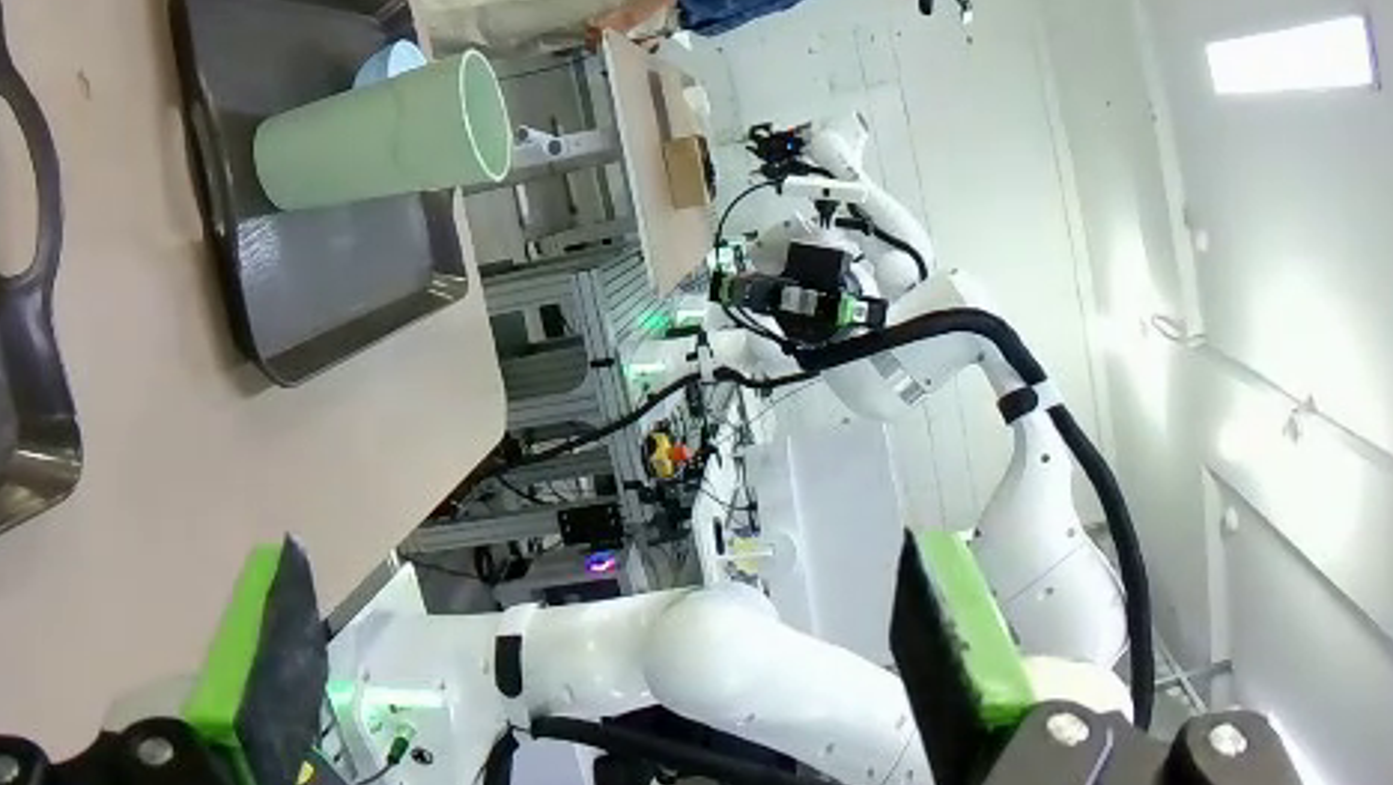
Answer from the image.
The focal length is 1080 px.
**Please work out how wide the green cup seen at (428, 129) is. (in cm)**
roughly 6.9 cm

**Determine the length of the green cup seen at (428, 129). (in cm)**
roughly 17.5 cm

